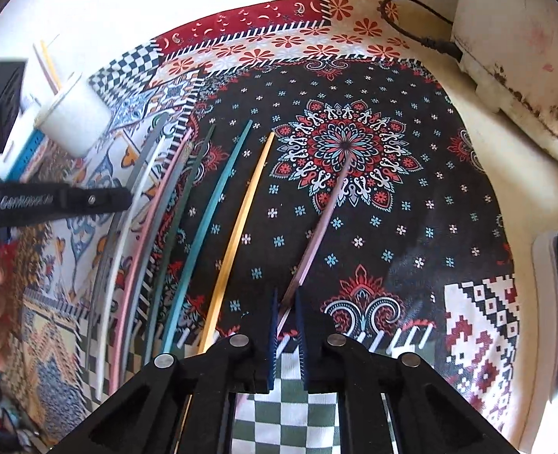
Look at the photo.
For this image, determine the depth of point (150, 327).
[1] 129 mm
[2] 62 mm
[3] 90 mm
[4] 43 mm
1
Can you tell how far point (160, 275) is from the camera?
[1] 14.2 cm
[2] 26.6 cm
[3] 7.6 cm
1
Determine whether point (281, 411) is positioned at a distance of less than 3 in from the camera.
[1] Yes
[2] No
2
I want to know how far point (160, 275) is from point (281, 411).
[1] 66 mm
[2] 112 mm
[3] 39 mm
2
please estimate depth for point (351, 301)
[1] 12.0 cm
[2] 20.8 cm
1
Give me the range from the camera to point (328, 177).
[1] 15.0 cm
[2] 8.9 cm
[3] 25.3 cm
1
